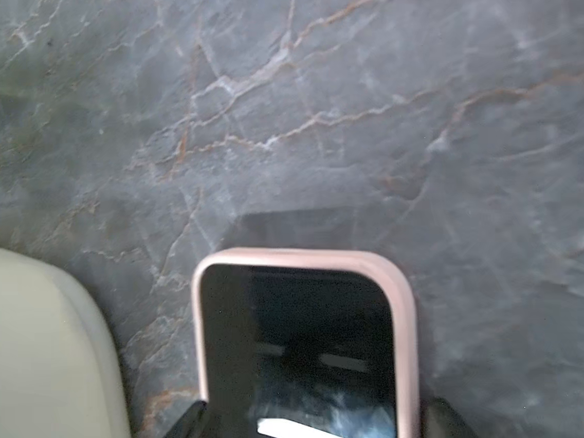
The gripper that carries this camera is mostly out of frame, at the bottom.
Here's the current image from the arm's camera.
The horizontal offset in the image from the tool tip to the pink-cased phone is 1.1 cm right.
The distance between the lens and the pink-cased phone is 9.2 cm.
